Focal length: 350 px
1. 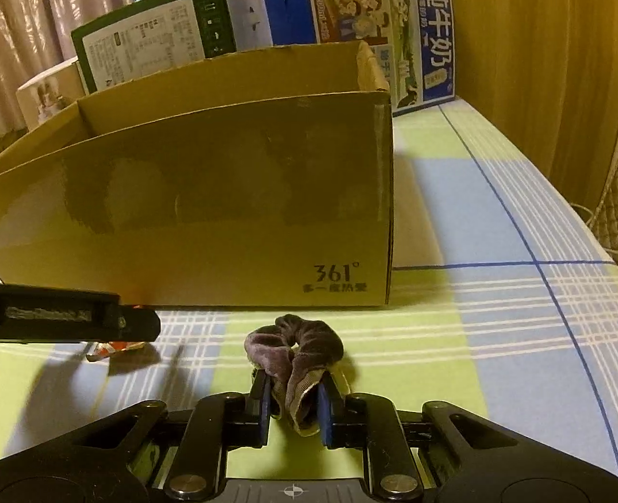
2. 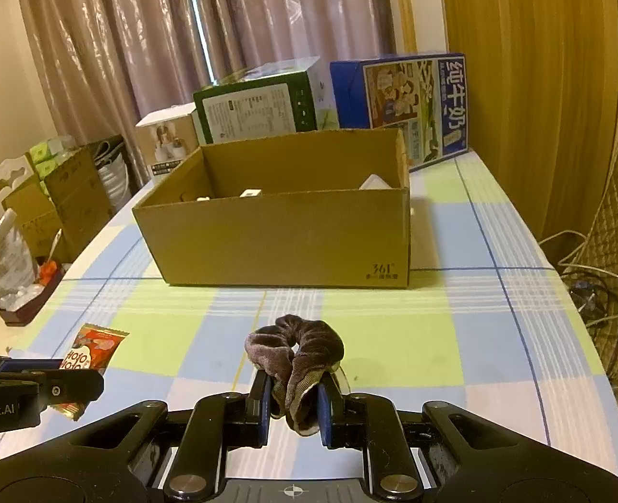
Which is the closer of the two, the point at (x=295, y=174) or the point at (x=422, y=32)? The point at (x=295, y=174)
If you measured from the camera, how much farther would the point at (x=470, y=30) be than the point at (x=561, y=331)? 30.3 cm
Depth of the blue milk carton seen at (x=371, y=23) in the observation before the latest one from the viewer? 38.8 cm
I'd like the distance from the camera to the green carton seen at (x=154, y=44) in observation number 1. 34.2 cm
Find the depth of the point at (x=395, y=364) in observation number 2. 33.5 cm
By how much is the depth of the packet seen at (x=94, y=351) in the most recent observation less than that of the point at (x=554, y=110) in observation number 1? 39.3 cm
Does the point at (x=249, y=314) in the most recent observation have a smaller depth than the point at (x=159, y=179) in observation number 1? No
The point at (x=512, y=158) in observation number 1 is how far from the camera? 36.6 cm
